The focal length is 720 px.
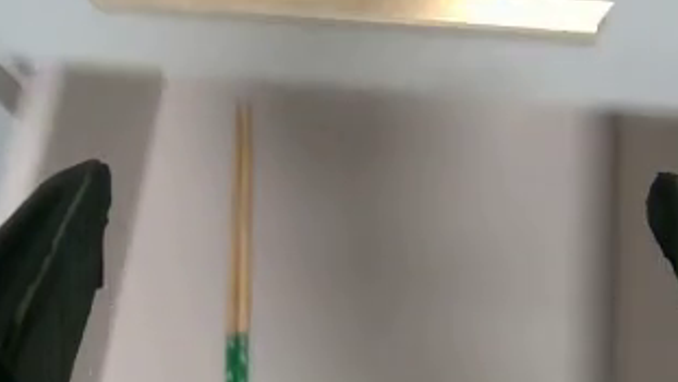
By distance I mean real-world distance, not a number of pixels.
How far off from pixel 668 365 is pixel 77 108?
34.0 centimetres

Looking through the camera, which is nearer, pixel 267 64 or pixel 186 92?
pixel 267 64

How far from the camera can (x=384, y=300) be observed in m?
0.468

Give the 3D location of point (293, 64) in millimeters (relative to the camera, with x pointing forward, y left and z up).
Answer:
(318, 20, 56)

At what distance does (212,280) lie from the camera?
0.476 m

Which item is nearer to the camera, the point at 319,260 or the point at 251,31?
the point at 251,31

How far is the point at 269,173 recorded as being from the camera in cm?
50.3

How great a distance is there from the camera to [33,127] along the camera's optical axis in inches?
14.19

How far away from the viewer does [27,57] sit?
33.2 cm

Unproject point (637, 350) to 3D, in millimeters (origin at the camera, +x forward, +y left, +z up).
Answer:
(410, -172, -92)

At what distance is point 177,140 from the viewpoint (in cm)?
50.7

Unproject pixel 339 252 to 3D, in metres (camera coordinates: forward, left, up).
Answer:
(0.481, 0.000, -0.041)

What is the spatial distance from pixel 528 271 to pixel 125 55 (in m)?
0.290

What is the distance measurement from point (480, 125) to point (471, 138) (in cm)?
1.2

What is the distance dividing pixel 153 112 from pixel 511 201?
10.00 inches

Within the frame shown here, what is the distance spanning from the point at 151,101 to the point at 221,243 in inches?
4.30

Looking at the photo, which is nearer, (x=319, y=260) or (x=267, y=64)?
(x=267, y=64)

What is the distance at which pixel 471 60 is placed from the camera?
30.4 centimetres

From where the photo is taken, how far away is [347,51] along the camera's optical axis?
0.303 m

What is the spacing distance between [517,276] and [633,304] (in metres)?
0.074

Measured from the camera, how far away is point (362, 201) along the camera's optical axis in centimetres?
49.3
